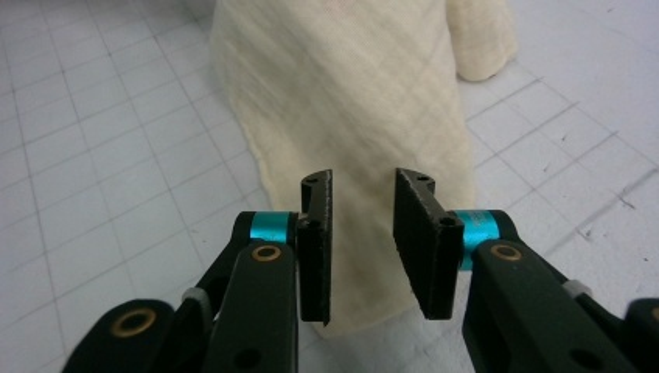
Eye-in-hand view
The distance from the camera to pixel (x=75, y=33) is 185 millimetres.
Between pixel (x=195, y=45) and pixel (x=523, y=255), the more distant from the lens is pixel (x=195, y=45).
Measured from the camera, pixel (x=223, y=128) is 147 millimetres away.
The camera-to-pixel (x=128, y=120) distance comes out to 152 millimetres.
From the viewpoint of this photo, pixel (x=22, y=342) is 107 millimetres away.
